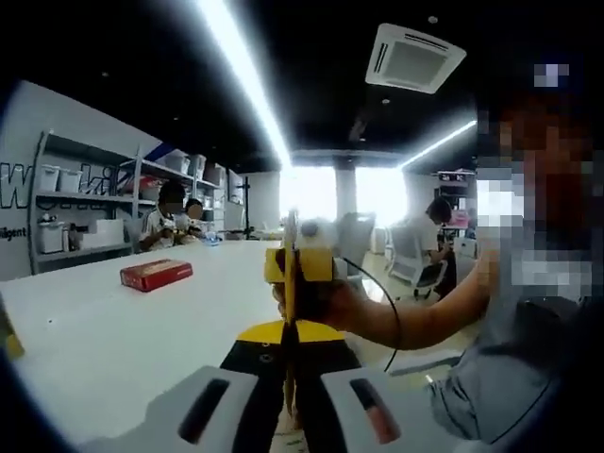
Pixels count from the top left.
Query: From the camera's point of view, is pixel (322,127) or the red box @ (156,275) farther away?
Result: Pixel (322,127).
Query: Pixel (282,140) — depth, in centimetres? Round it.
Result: 404 cm.
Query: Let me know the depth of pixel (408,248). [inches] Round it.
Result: 68 in.
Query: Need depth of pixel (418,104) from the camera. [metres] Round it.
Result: 2.30 m.
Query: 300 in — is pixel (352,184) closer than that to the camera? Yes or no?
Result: Yes.
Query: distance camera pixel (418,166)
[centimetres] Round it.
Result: 477 cm.
